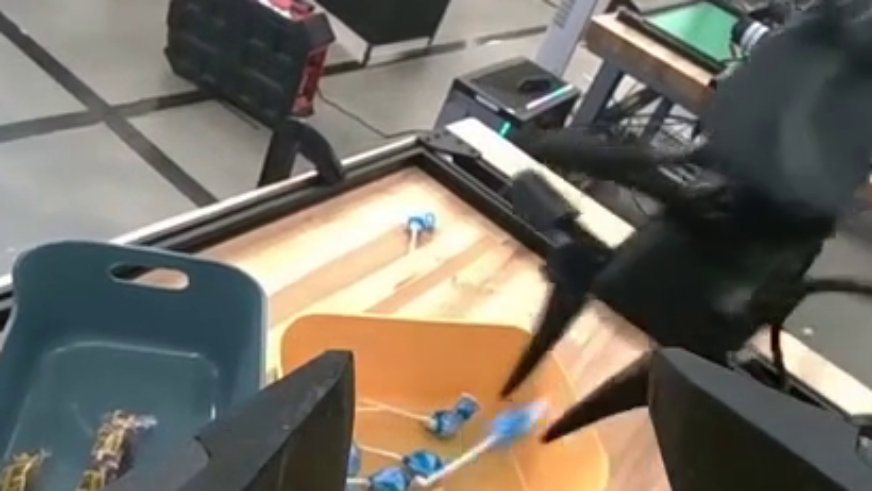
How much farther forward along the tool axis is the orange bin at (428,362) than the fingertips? Looks like 34.9 cm.
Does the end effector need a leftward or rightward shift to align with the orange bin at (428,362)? Should be left.
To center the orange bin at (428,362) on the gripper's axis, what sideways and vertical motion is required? Move the gripper 2.6 cm left and 18.3 cm down.
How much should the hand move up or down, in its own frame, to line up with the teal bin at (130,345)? The TCP, moving up or down in the gripper's frame to center on the teal bin at (130,345), needs to go 15.6 cm down.
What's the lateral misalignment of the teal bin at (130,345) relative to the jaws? From here, 22.7 cm left.
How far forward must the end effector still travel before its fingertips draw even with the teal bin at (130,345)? 32.1 cm from the fingertips.
